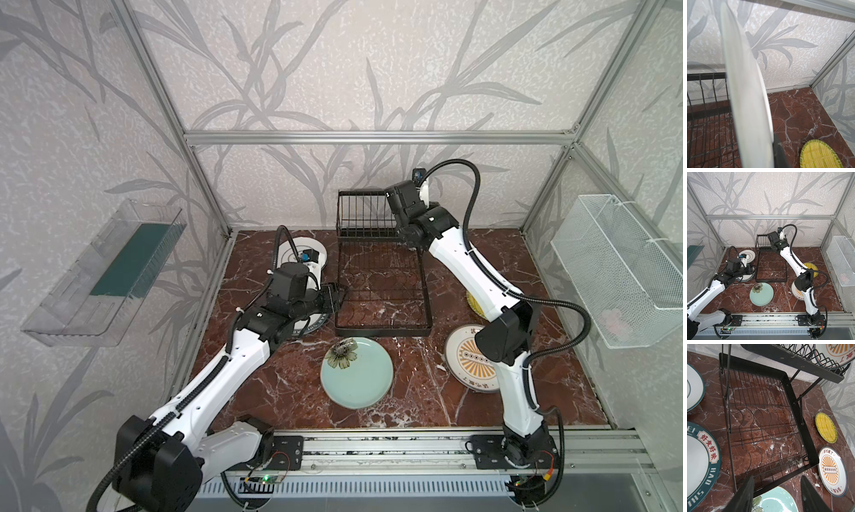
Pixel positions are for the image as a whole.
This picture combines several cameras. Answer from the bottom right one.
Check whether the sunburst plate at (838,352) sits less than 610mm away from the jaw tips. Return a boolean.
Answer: true
